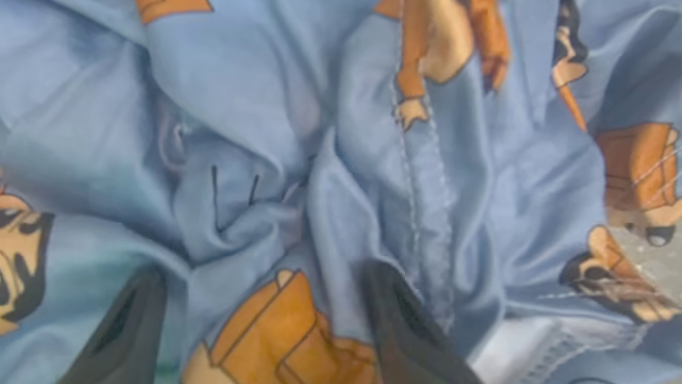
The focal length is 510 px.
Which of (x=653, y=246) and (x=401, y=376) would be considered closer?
(x=401, y=376)

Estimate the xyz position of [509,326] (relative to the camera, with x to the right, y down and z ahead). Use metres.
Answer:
(0.037, 0.030, 0.118)

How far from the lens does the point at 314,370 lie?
0.095 meters

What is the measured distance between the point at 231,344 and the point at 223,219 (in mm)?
25

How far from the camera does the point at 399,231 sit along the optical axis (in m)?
0.105

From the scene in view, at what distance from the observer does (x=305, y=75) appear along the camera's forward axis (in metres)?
0.105

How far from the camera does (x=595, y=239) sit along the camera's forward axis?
136 mm

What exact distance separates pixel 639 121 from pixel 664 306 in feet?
0.168

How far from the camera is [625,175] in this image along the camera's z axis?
0.153 m

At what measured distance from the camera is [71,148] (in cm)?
9.8

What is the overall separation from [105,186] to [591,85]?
0.427 ft

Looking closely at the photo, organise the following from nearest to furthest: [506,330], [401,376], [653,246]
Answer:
[401,376]
[506,330]
[653,246]

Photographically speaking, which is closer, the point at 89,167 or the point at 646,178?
the point at 89,167

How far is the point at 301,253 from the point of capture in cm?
10.1

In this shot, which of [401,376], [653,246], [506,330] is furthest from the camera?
[653,246]

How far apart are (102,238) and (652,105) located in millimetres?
143

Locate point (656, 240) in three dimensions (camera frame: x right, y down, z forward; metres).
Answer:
(0.095, 0.015, 0.169)

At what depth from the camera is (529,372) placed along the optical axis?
0.395ft

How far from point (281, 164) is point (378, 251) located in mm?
26

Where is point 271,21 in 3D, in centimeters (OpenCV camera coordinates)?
(-1.4, -3.4, 10.3)

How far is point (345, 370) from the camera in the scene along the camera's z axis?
0.097m

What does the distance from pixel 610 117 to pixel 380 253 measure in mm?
90
